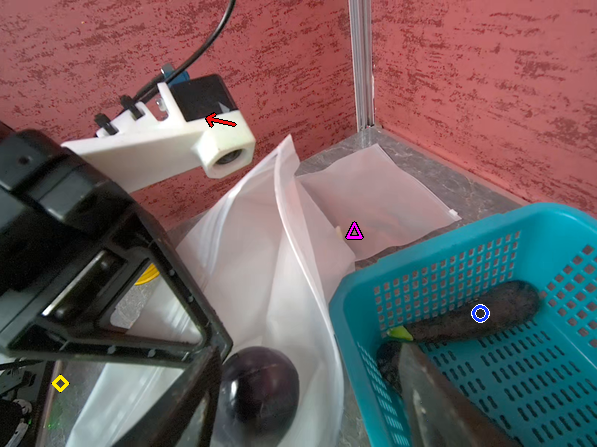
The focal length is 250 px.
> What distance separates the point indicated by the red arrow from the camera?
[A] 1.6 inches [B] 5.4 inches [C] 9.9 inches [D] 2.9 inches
B
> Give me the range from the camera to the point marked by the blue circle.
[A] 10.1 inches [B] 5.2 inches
A
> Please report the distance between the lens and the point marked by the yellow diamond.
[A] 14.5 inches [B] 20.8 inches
A
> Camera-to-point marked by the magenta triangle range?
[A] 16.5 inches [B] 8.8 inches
A
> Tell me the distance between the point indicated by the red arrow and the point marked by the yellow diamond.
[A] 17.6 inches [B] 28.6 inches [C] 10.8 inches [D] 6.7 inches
A
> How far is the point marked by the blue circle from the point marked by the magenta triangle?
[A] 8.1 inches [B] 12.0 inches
A
